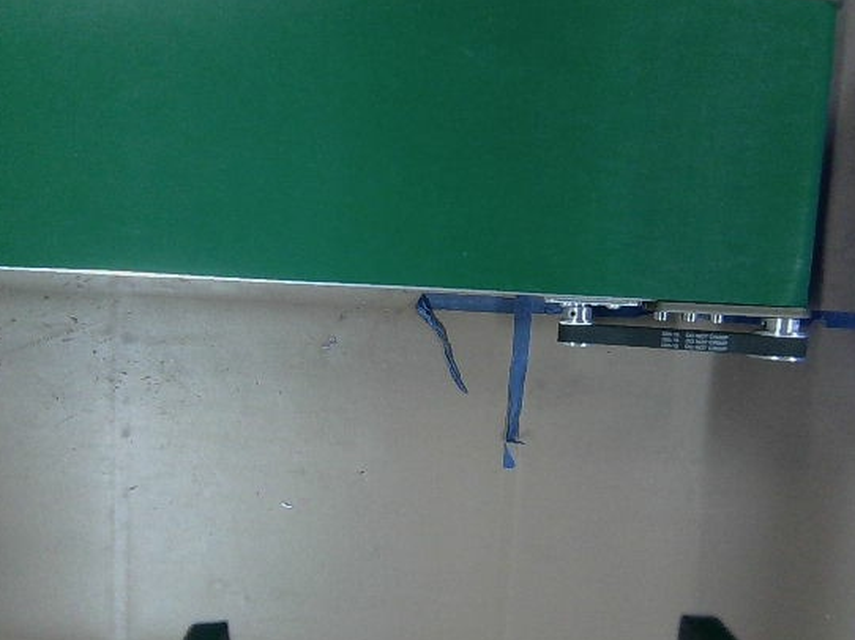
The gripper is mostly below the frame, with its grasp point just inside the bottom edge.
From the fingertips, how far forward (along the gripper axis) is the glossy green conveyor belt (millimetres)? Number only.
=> 226
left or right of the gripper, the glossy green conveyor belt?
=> right
